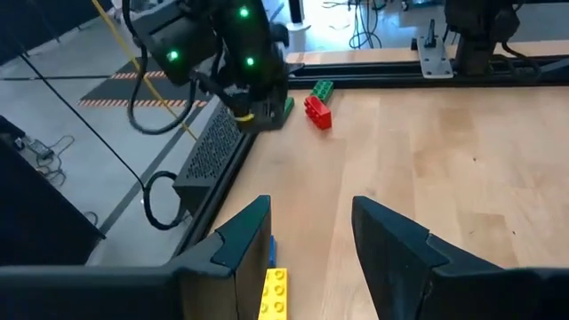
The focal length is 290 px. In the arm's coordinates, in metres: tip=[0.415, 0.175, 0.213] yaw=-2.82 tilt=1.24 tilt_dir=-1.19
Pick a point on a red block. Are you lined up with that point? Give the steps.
Red block: at (316, 110)
Going straight down, the gripper lands: below the picture
Error right in the picture ≈ 0.011 m
Error up in the picture ≈ 0.357 m
Picture right, in the arm's axes = (cos(yaw), sin(yaw)) = (cos(-2.82), sin(-2.82)) = (-0.949, -0.316)
Picture up, in the arm's axes = (-sin(yaw), cos(yaw)) = (0.316, -0.949)
Move = error right * picture right + error up * picture up = 0.011 * (-0.949, -0.316) + 0.357 * (0.316, -0.949) = (0.102, -0.342) m
Goal = tip + move = (0.415, 0.175) + (0.102, -0.342) = (0.517, -0.167) m
Distance to move = sqrt(0.102^2 + (-0.342)^2) = 0.357 m
Lined up (within 0.02 m)? 0.357 >= 0.02, so no
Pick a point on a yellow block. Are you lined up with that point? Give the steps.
Yellow block: at (276, 290)
Going straight down, the gripper lands: below the picture
Error right in the picture ≈ -0.056 m
Error up in the picture ≈ 0.068 m
Picture right, in the arm's axes = (cos(yaw), sin(yaw)) = (cos(-2.82), sin(-2.82)) = (-0.949, -0.316)
Picture up, in the arm's axes = (-sin(yaw), cos(yaw)) = (0.316, -0.949)
Move = error right * picture right + error up * picture up = -0.056 * (-0.949, -0.316) + 0.068 * (0.316, -0.949) = (0.075, -0.047) m
Goal = tip + move = (0.415, 0.175) + (0.075, -0.047) = (0.490, 0.128) m
Distance to move = sqrt(0.075^2 + (-0.047)^2) = 0.089 m
Lined up (within 0.02 m)? 0.089 >= 0.02, so no
